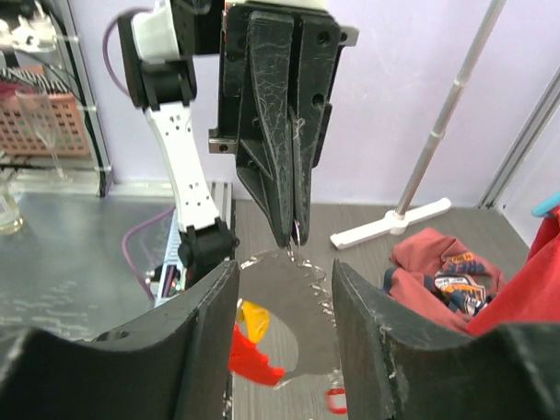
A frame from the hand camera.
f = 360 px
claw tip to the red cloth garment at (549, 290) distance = 16 in
